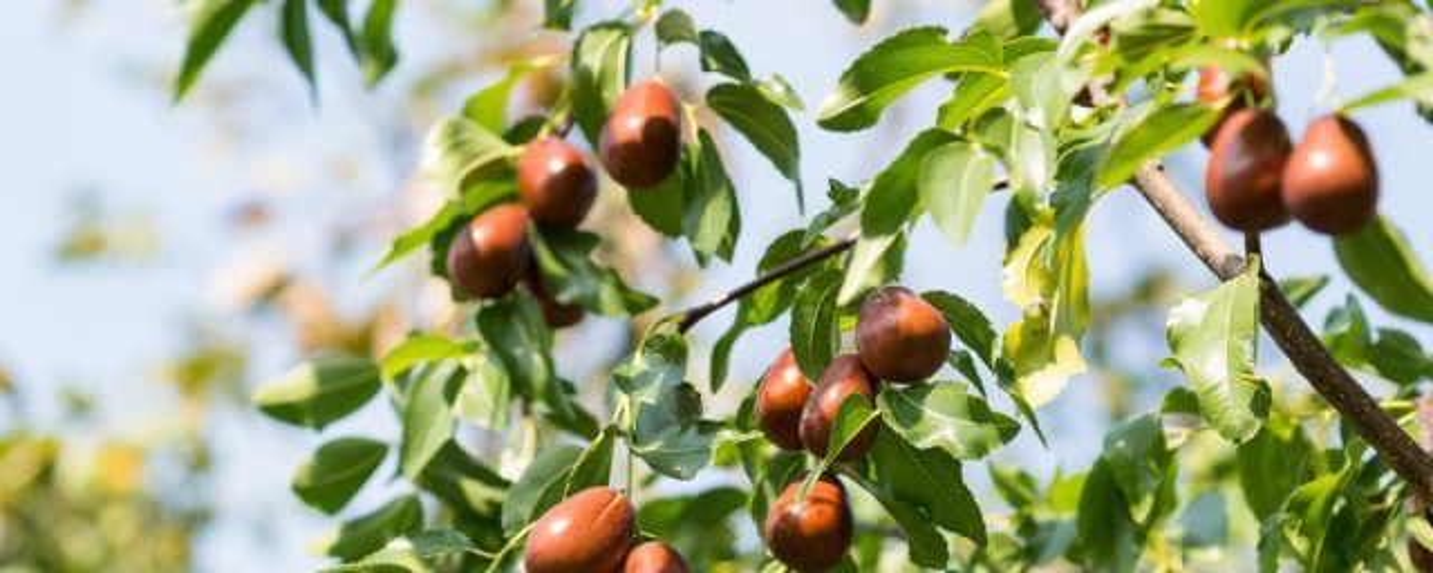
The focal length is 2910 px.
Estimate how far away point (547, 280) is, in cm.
96.7
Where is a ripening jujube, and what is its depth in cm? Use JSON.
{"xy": [1248, 171], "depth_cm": 65.7}
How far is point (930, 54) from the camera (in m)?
0.79
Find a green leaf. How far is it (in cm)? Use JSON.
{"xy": [1221, 354], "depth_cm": 75.0}
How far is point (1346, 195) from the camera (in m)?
0.64
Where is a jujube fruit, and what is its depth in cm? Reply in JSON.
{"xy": [1331, 177], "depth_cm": 64.2}
